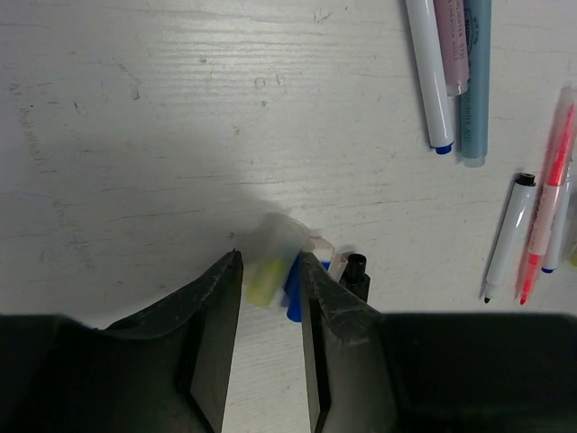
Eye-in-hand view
How far from the tips of my gripper is the blue cap seen at <442, 151> (m)?
=> 0.094
How far from the tips of my gripper is the white pen seen at <427, 44> (m)?
=> 0.107
How far from the tips of my gripper is the pale teal pen seen at <480, 53> (m)?
=> 0.123
How far from the tips of my gripper is the pink pen seen at <457, 49> (m)?
=> 0.114
